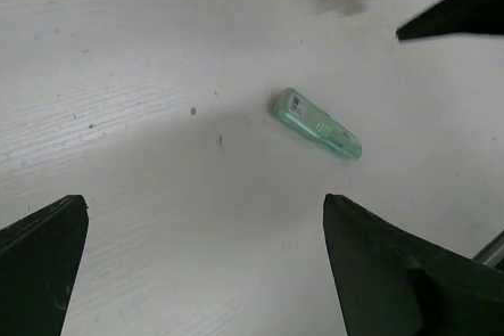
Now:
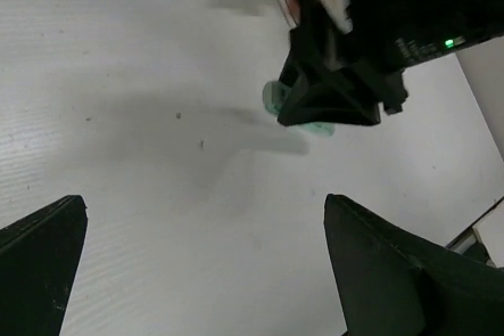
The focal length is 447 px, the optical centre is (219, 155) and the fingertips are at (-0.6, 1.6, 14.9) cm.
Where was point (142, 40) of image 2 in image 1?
[149, 30]
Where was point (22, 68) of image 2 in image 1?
[15, 78]
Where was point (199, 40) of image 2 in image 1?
[215, 22]
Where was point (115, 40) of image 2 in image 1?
[118, 33]
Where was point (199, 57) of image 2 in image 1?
[216, 42]
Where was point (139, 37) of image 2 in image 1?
[145, 26]
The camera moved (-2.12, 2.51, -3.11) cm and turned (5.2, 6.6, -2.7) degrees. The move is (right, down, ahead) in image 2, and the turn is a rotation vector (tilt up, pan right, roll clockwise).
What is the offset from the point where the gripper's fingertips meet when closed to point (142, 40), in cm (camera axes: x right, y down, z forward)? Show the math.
In image 1: (149, 30)
Lens distortion: small
Corrected for the turn = (149, 30) rotated by (-5.2, -6.6, 2.7) degrees = (102, 66)
Disparity in x = 102 − 142 = -40 px
Pixels from centre = 102 − 219 = -117 px
Depth = (focal length × move right − pixels from centre × move ahead) / disparity = (447 × (-2.12) − (-117) × (-3.11)) / (-40) = (-947.64 − 363.87) / (-40) = -1311.51 / (-40) = 32.8 cm
Right of the camera = (x − centre x) × depth / focal length = (142 − 219) × 32.8 / 447 = -5.7 cm
Down from the camera = (y − centre y) × depth / focal length = (40 − 155) × 32.8 / 447 = -8.4 cm
Offset = (right, down, depth) − fingertips = (-5.7, -8.4, 32.8) − (-0.6, 1.6, 14.9) = (-5.1, -10.0, 17.9) cm
Would the fingertips close on that exact spot? no
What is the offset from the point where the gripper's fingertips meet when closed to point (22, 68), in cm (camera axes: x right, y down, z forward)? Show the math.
In image 1: (15, 78)
Lens distortion: small
Corrected for the turn = (15, 78) rotated by (-5.2, -6.6, 2.7) degrees = (-45, 105)
Disparity in x = -45 − 22 = -67 px
Pixels from centre = -45 − 219 = -264 px
Depth = (focal length × move right − pixels from centre × move ahead) / disparity = (447 × (-2.12) − (-264) × (-3.11)) / (-67) = (-947.64 − 821.04) / (-67) = -1768.68 / (-67) = 26.4 cm
Right of the camera = (x − centre x) × depth / focal length = (22 − 219) × 26.4 / 447 = -11.6 cm
Down from the camera = (y − centre y) × depth / focal length = (68 − 155) × 26.4 / 447 = -5.1 cm
Offset = (right, down, depth) − fingertips = (-11.6, -5.1, 26.4) − (-0.6, 1.6, 14.9) = (-11.0, -6.7, 11.5) cm
Would the fingertips close on that exact spot? no
